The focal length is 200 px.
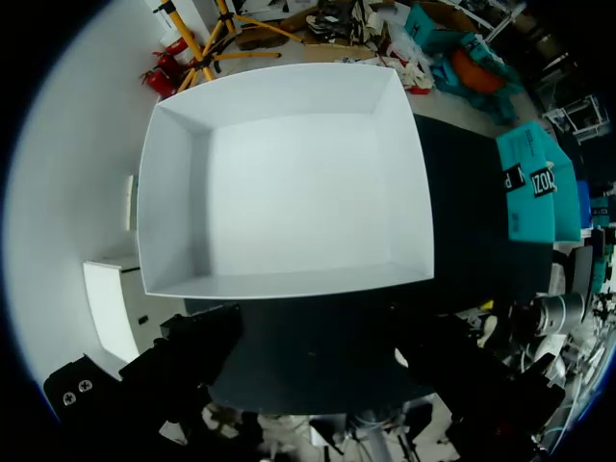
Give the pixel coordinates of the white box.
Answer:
(290,279)

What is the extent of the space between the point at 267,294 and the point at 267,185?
7.74 inches

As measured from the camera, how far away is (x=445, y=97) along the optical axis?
1.091 meters

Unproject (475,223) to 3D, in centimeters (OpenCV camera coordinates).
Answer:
(36.0, -2.8, 34.7)

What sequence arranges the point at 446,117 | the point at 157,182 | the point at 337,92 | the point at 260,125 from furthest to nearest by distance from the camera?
the point at 446,117 → the point at 260,125 → the point at 337,92 → the point at 157,182

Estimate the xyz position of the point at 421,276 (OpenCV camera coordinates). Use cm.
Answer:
(12.5, 4.7, 21.1)

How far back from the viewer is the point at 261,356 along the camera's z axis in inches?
13.59

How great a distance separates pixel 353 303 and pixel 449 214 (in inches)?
10.38

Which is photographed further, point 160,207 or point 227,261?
point 227,261

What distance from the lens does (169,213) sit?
10.71 inches

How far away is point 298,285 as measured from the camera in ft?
0.818

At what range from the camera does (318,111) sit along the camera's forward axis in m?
0.326

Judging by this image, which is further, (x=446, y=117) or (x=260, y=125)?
(x=446, y=117)

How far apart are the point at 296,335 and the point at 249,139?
1.233 ft

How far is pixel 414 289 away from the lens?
346 mm

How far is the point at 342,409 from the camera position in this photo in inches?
13.75

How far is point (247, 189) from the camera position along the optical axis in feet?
1.111

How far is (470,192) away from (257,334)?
0.535 meters
